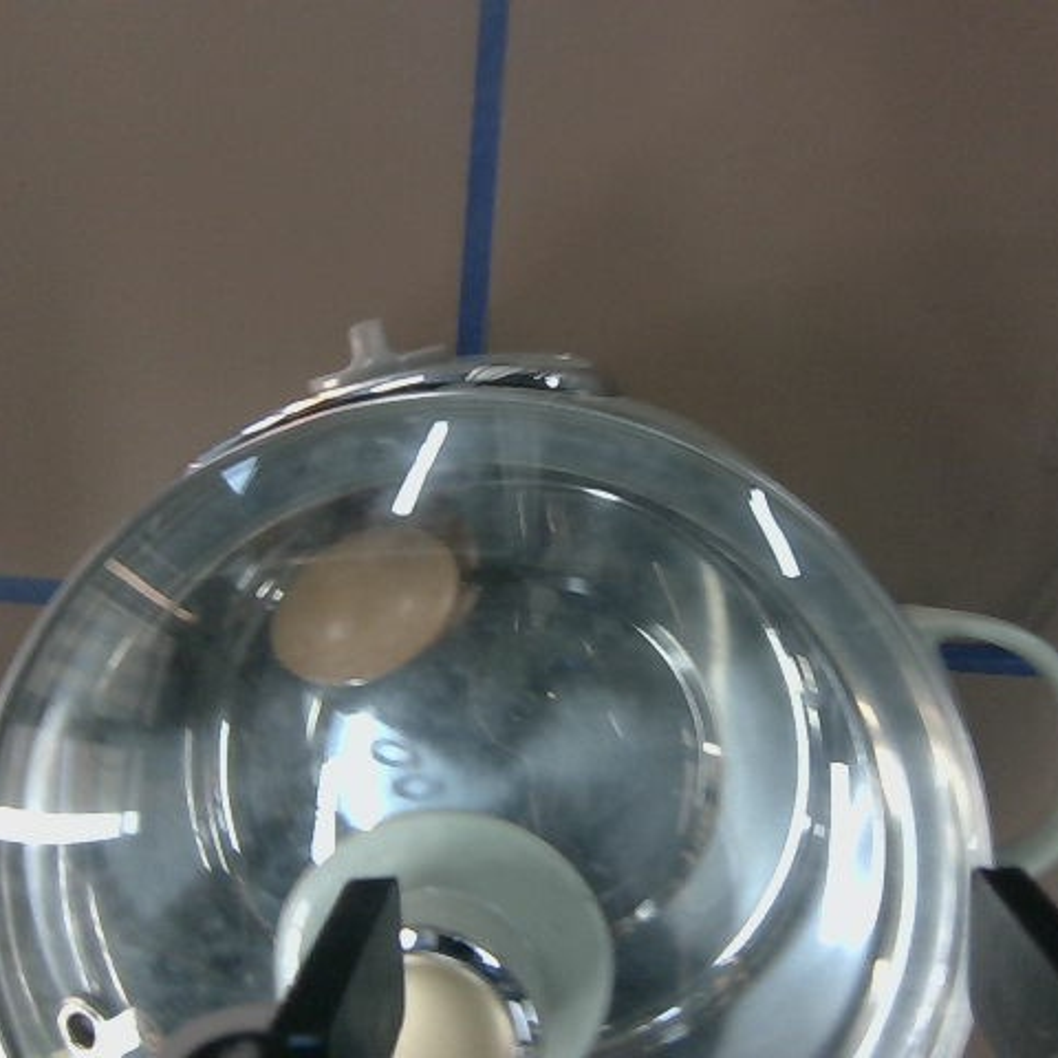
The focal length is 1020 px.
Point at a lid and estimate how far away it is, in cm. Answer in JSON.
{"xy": [457, 640], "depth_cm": 30.3}
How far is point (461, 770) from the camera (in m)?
0.319
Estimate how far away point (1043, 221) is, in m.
0.341
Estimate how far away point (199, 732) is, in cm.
27.2
